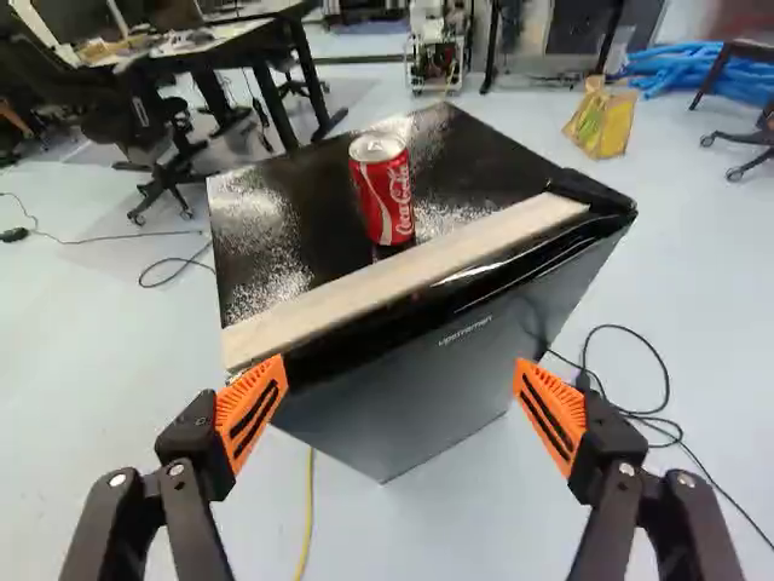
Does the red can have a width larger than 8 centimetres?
No.
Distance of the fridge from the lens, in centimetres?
About 41 centimetres.
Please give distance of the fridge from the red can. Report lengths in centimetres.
About 27 centimetres.
